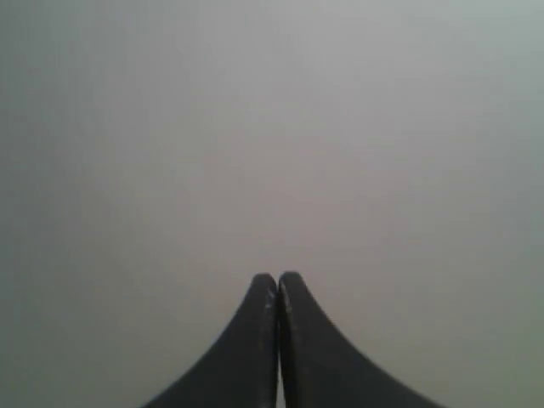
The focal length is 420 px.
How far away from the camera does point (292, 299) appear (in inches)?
3.89

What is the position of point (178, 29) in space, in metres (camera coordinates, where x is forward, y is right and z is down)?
(0.335, -0.073, -0.126)

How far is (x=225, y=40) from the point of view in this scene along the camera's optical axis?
0.337 meters

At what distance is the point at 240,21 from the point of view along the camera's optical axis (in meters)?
0.339

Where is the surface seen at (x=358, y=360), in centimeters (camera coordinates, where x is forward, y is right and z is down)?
(7.5, 1.6, 3.1)

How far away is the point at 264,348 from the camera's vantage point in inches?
3.15

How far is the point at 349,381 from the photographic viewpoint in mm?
68

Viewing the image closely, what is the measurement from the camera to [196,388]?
67 mm

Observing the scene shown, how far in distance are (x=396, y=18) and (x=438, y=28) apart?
0.036m

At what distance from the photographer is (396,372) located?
326 mm

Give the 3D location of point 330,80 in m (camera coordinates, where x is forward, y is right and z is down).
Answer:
(0.341, 0.048, -0.087)

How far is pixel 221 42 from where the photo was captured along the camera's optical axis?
33.6cm

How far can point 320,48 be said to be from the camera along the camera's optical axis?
0.342 m

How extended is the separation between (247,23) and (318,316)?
296 millimetres
